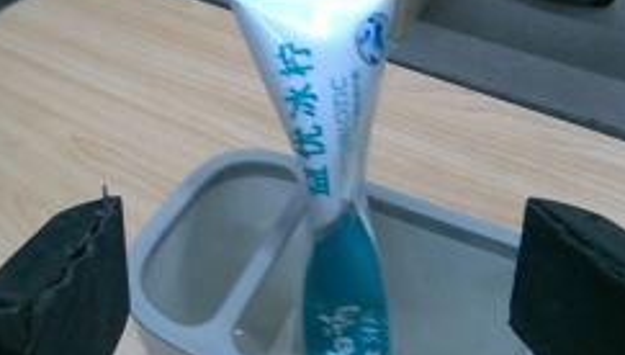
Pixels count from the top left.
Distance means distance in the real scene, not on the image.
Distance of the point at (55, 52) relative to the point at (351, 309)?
The distance from the point at (351, 309) to the point at (55, 52) is 34.6 centimetres.
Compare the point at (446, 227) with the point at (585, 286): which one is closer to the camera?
Of the two, the point at (446, 227) and the point at (585, 286), the one nearest the camera is the point at (585, 286).
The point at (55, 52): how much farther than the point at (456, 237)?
From the viewpoint, the point at (55, 52) is farther than the point at (456, 237) by approximately 23.4 centimetres.
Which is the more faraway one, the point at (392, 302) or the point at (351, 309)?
Given the point at (392, 302) and the point at (351, 309), the farther one from the lens is the point at (392, 302).
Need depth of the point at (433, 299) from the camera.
The distance between the camera and the point at (433, 299) comes out to 19.1 centimetres.
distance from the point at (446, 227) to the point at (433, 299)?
The direct distance between the point at (446, 227) and the point at (433, 299) works out to 3.0 centimetres.
